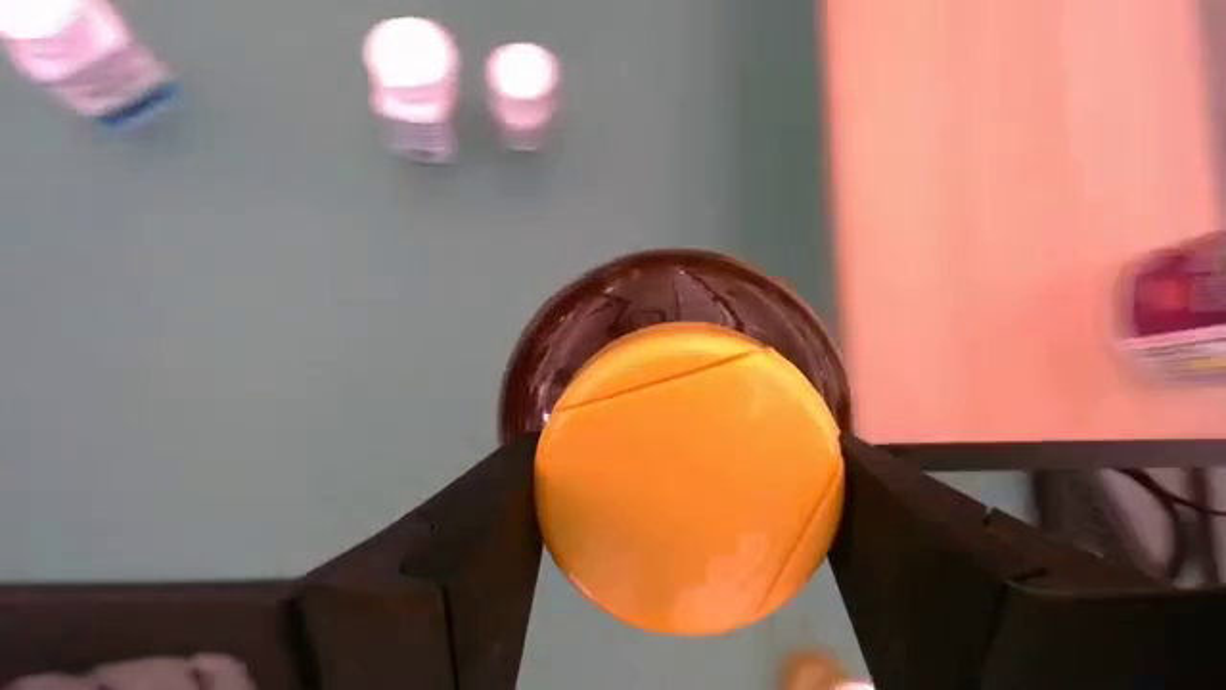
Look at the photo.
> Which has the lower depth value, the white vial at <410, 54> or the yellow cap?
The yellow cap is closer.
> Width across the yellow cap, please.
Around 0.044 meters, I'd say.
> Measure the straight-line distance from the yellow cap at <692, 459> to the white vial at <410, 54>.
Best guess: 0.316 meters.
